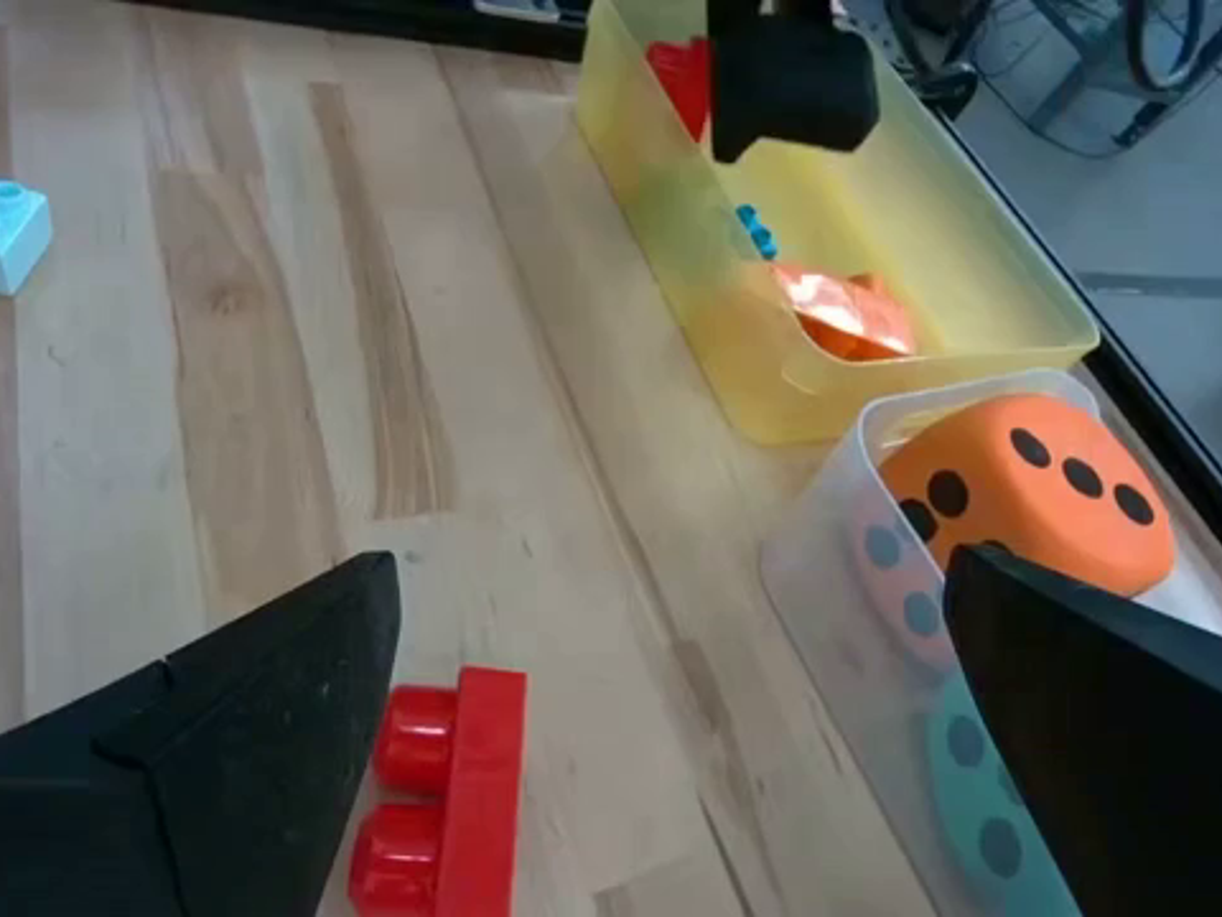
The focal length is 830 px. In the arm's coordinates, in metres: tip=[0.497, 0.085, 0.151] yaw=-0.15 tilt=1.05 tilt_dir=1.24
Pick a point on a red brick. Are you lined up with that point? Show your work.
Red brick: pixel (441, 790)
Where the gripper would land if it went straight down: (508, 828)
Offset right in the picture ≈ -0.017 m
Offset up in the picture ≈ 0.011 m
Picture right, in the arm's axes = (cos(yaw), sin(yaw)) = (cos(-0.15), sin(-0.15)) = (0.989, -0.149)
Picture up, in the arm's axes = (-sin(yaw), cos(yaw)) = (0.149, 0.989)
Move = offset right × picture right + offset up × picture up = -0.017 × (0.989, -0.149) + 0.011 × (0.149, 0.989) = (-0.015, 0.013) m
Target = tip + move = (0.497, 0.085) + (-0.015, 0.013) = (0.482, 0.098) m
Distance to move = √((-0.015)² + 0.013²) = 0.01985 m
Lined up (within 0.02 m)? 0.01985 < 0.02, so yes
